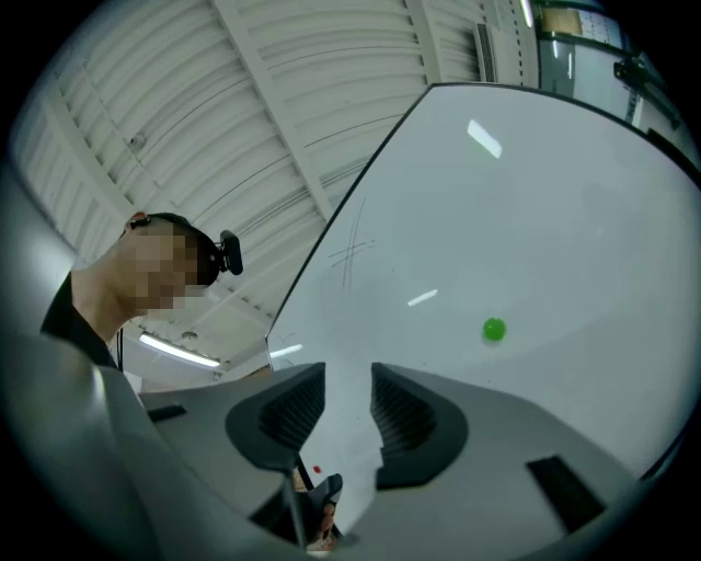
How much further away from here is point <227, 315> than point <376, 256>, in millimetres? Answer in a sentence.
The depth gap between point <376, 256> and the farther point <227, 315> is 1735 millimetres.

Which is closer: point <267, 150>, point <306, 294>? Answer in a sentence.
When point <267, 150> and point <306, 294> are compared by distance to the camera, the closer is point <306, 294>.

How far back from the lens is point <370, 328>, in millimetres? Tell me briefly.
The camera sees point <370, 328> at a depth of 330 millimetres.

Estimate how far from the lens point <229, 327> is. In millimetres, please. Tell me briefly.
The camera is separated from point <229, 327> by 2257 millimetres.

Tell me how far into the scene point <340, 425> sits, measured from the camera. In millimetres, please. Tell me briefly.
Point <340, 425> appears at a camera distance of 329 millimetres.

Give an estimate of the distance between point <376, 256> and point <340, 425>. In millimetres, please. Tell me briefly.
The distance of point <376, 256> from point <340, 425> is about 417 millimetres.

